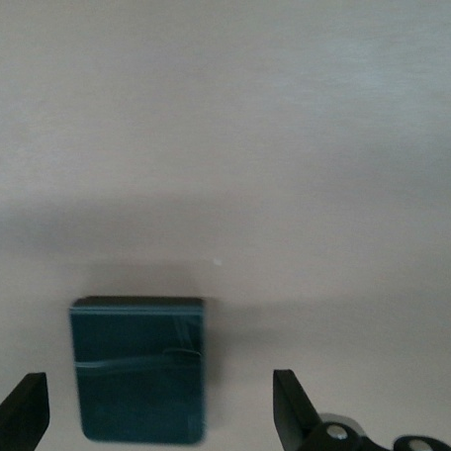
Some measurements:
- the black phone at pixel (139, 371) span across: 6.9 cm
